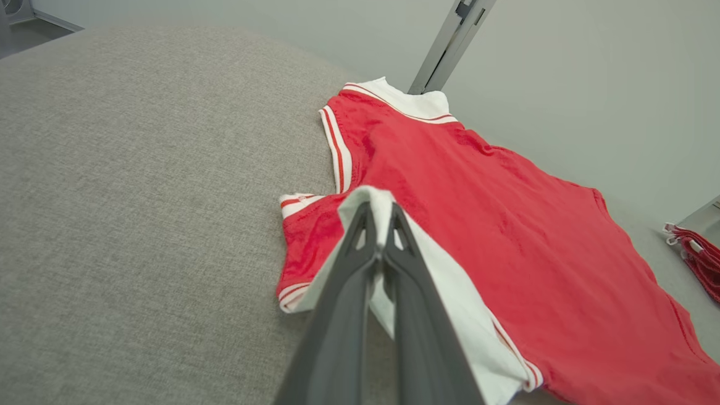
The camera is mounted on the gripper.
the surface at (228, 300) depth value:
166 mm
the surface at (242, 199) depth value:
207 mm
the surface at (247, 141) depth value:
245 mm
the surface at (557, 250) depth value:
294 mm
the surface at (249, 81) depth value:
306 mm
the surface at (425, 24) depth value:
652 mm
